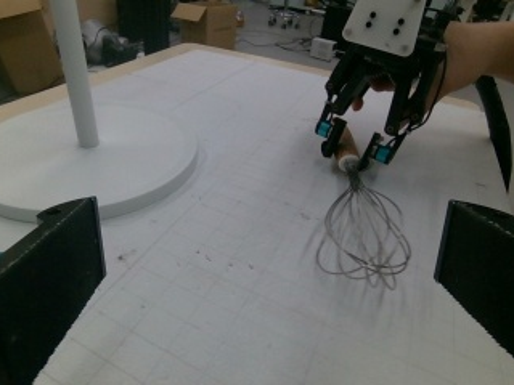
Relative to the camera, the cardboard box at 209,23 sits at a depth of 2747 millimeters.
